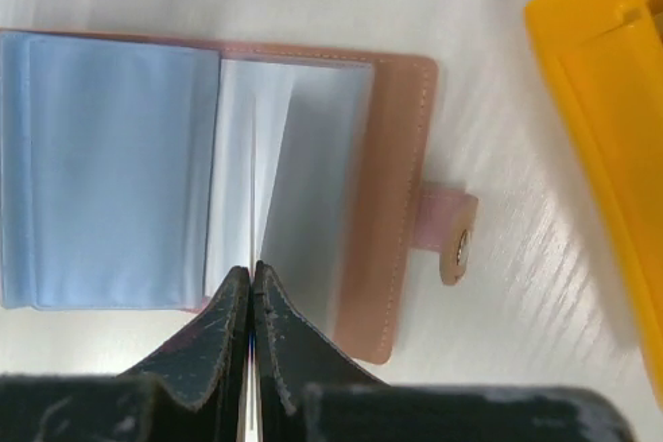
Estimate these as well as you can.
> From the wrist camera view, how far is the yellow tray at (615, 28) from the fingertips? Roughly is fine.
11 centimeters
